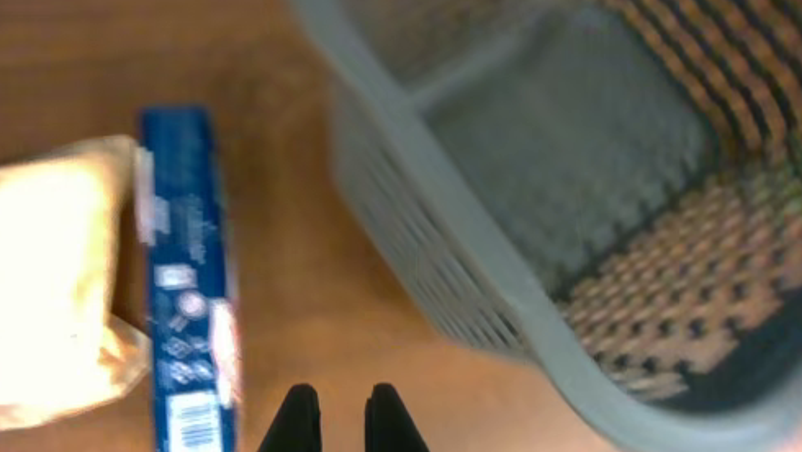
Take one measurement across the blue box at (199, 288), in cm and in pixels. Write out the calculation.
Actual span ~ 5.9 cm
Endpoints: (149, 293), (233, 286)
Apparent span = sqrt((233 - 149)**2 + (293 - 286)**2) = 84 px
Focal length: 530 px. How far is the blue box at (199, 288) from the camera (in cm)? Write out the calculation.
Depth = focal length * actual span / apparent span = 530 * 5.9 / 84 = 37.2 cm
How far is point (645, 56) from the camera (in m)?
0.554
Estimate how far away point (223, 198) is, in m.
0.476
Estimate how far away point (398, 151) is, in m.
0.207
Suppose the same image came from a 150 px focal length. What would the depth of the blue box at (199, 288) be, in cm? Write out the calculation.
Depth = focal length * actual span / apparent span = 150 * 5.9 / 84 = 10.5 cm
